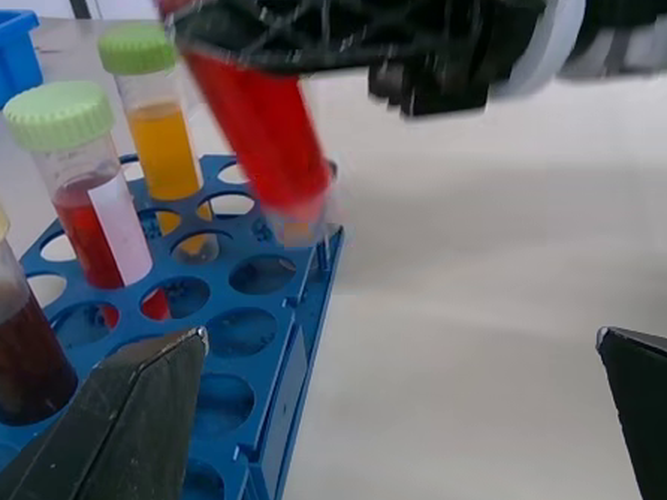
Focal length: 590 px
Operator: what is distance of the pale green cap at (59, 116) to the camera
Roughly is fine.
Robot: 8 in.
